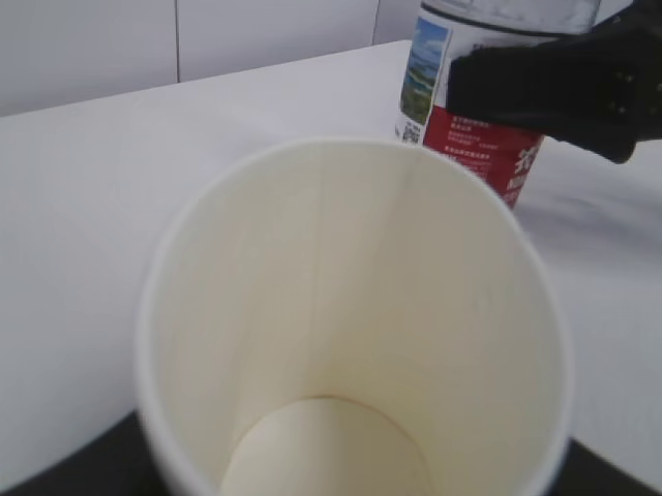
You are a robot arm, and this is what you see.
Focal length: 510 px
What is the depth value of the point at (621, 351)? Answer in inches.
9.0 inches
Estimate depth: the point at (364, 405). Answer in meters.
0.169 meters
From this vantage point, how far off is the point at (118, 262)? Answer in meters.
0.231 meters
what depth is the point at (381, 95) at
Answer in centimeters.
48.9 centimeters
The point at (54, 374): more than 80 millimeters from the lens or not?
yes
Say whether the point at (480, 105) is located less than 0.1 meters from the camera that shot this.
no
